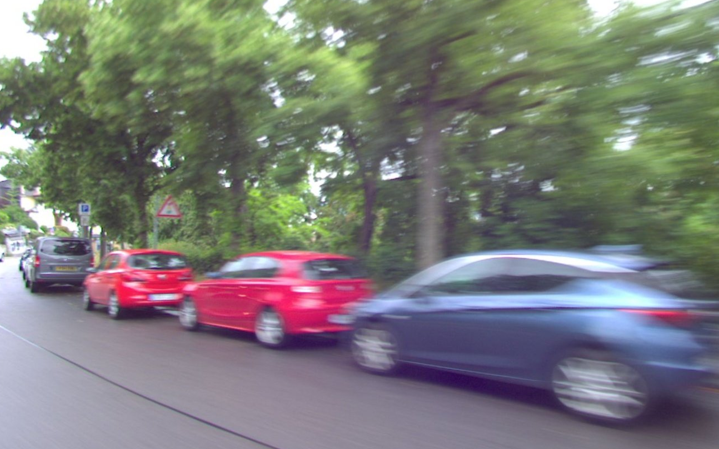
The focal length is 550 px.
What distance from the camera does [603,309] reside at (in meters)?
4.44

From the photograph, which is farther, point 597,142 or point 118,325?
point 118,325

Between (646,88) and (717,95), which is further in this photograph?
(717,95)

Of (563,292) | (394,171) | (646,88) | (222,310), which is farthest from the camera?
(394,171)

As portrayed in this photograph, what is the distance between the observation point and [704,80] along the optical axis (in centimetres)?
635

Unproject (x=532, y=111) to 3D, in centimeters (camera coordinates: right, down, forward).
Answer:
(284, -180, 899)

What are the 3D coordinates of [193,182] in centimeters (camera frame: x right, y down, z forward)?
(-435, -108, 1482)

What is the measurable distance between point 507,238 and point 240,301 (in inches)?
311

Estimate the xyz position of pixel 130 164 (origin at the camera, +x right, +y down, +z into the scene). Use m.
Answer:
(-7.74, -1.97, 19.18)

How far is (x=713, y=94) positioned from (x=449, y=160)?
32.9 feet

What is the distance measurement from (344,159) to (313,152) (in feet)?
36.2

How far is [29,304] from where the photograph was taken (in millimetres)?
16459

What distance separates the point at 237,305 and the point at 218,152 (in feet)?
21.5

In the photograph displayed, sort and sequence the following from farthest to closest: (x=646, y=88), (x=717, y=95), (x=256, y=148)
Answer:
(x=256, y=148)
(x=717, y=95)
(x=646, y=88)

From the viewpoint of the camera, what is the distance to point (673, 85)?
6.15 metres

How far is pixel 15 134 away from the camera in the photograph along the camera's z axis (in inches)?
762

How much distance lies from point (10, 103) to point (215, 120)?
23.1ft

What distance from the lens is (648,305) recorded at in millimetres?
4230

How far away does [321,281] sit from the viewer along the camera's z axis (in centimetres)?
806

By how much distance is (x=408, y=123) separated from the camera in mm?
9944

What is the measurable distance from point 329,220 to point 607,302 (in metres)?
32.6

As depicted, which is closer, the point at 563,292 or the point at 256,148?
the point at 563,292

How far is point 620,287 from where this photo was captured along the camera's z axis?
176 inches
